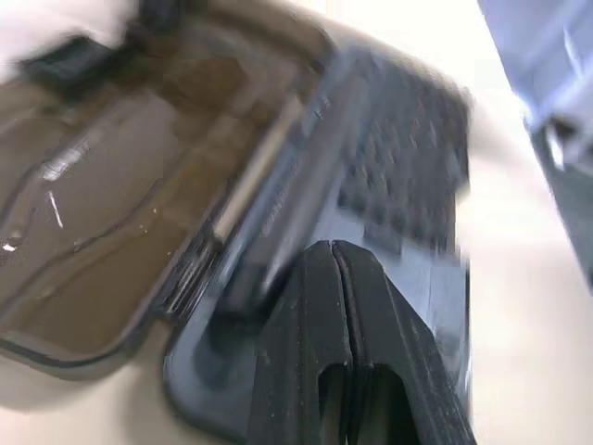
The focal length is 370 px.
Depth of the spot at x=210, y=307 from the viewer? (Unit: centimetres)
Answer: 8.8
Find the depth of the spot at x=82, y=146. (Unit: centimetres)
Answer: 12.0
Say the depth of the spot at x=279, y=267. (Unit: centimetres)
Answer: 9.2
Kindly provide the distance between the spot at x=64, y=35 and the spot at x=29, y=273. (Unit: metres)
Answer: 0.111
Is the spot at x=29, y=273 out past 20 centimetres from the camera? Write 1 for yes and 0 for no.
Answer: 0
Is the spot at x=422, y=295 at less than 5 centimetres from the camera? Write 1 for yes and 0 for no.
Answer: 0
